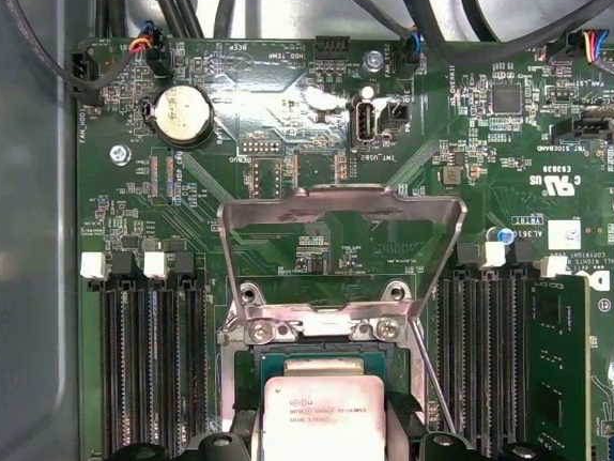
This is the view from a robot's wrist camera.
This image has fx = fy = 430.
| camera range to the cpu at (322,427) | 14.5 cm |
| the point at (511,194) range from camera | 16.5 cm |
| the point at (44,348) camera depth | 13.5 cm |
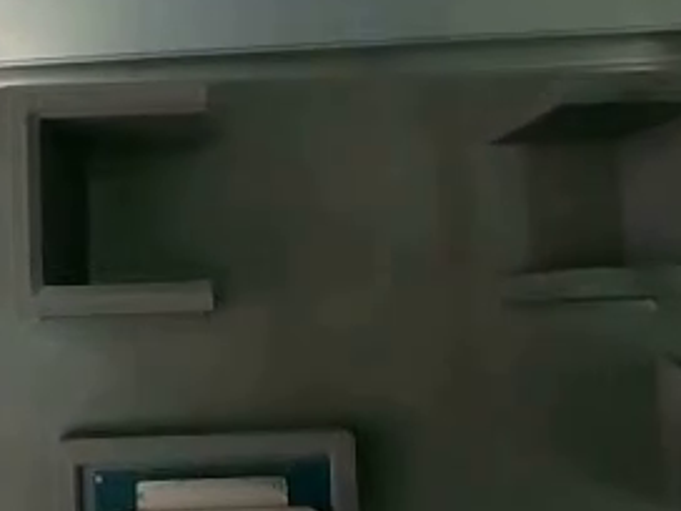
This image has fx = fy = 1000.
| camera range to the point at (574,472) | 21.3 cm |
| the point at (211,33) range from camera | 21.0 cm |
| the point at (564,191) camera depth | 21.4 cm |
